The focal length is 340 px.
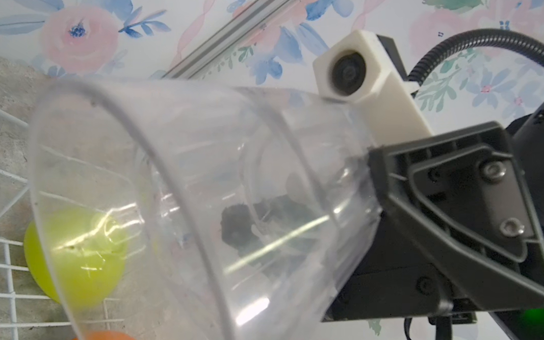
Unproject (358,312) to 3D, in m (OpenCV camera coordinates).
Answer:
(0.042, 0.067, 0.173)

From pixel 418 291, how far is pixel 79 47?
585mm

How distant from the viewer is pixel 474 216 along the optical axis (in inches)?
5.72

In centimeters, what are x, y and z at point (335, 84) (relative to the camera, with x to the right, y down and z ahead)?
(3.3, -4.4, 20.8)

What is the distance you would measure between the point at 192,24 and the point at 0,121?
39.1 cm

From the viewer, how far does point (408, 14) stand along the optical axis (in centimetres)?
70.5

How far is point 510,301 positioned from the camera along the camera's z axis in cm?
12.8

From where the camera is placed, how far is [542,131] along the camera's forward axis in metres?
0.219

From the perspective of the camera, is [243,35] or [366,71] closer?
[366,71]

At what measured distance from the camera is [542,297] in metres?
0.127

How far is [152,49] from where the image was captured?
652 mm

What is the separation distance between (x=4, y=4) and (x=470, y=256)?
0.539 metres

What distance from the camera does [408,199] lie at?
112 mm

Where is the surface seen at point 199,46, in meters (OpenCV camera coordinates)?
(-0.158, -0.241, 0.735)

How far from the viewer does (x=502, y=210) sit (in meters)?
0.143

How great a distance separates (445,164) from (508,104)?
610mm

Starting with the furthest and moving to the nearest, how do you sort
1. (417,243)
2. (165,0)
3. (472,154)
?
(165,0) > (472,154) > (417,243)

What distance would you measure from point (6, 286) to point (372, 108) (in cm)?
34.2

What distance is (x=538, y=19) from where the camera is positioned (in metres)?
0.664

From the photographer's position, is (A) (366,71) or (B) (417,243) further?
(A) (366,71)

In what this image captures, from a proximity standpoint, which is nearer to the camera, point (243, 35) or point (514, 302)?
point (514, 302)

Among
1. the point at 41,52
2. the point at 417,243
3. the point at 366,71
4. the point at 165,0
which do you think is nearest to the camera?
the point at 417,243

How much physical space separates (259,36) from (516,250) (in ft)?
2.265
